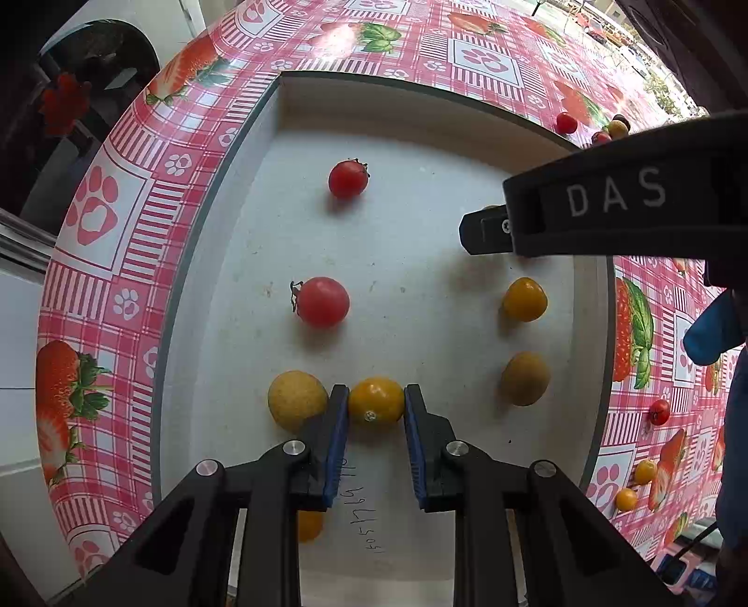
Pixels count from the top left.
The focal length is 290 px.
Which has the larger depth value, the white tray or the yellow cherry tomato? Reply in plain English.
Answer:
The more distant is the white tray.
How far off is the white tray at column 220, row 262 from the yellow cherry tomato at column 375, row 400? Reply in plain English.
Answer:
That's roughly 105 mm.
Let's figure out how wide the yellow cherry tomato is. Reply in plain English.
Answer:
Close to 21 mm.
